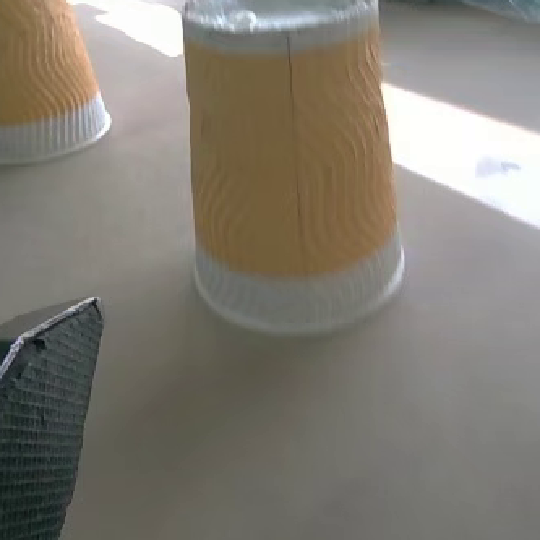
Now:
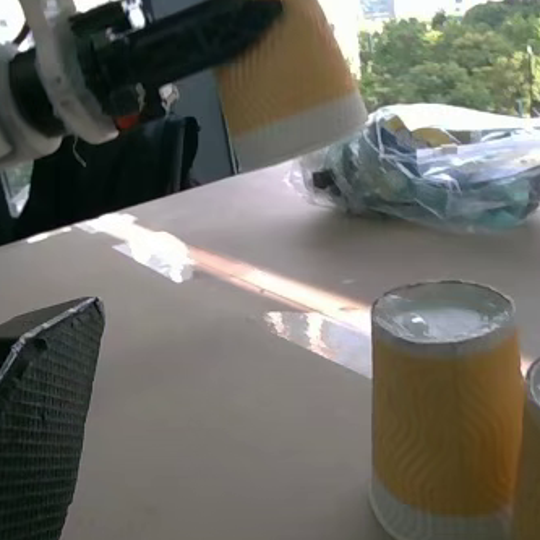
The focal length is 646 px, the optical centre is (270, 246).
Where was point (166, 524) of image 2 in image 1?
[115, 334]
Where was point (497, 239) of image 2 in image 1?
out of view
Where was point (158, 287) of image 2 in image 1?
[145, 61]
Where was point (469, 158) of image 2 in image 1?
out of view
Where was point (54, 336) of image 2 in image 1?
on the gripper
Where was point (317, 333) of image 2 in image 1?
hidden
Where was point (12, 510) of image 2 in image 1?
on the gripper
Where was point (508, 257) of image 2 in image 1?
out of view
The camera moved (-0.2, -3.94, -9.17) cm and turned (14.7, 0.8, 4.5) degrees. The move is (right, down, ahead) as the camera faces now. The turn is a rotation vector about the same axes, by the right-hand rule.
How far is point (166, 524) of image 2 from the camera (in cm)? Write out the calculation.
Same point in image 1: (115, 334)
Lens distortion: small
Without the rotation = (115, 334) rotated by (-14.7, -0.8, -4.5) degrees = (108, 527)
Shift in x = 108 - 166 = -58 px
Pixels from centre = 108 - 270 = -162 px
Depth = (focal length * move right - pixels from centre * move ahead) / shift = (646 * (-0.2) - (-162) * (-9.17)) / (-58) = (-129.2 - 1485.54) / (-58) = -1614.74 / (-58) = 27.8 cm
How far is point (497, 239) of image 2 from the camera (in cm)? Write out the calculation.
Same point in image 1: out of view, so can't triangulate
Depth ≈ 52.7 cm
